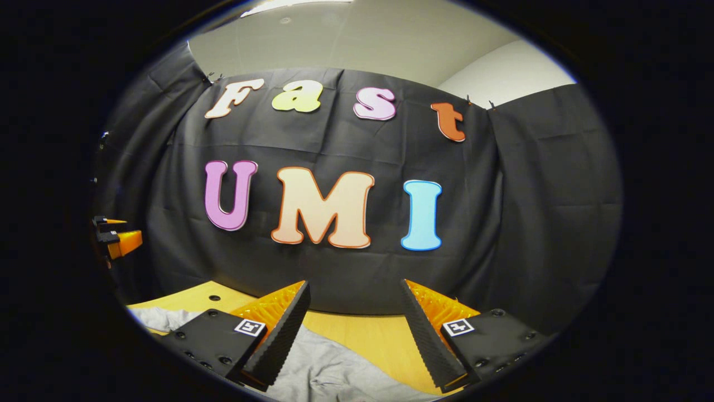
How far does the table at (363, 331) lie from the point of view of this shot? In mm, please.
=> Roughly 492 millimeters.
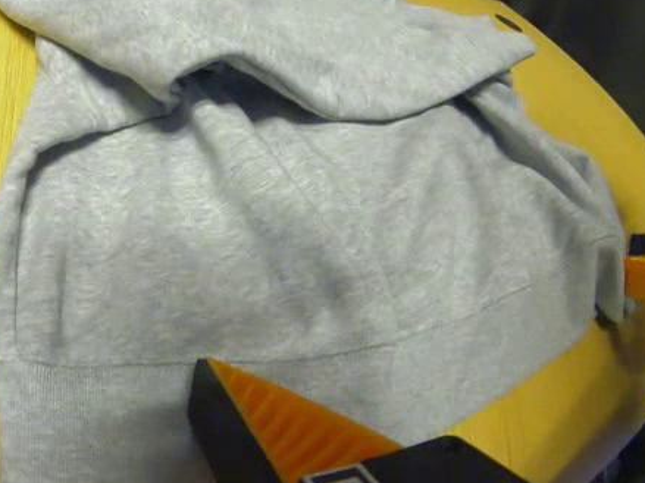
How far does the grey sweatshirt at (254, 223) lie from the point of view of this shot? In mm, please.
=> Roughly 194 millimeters.
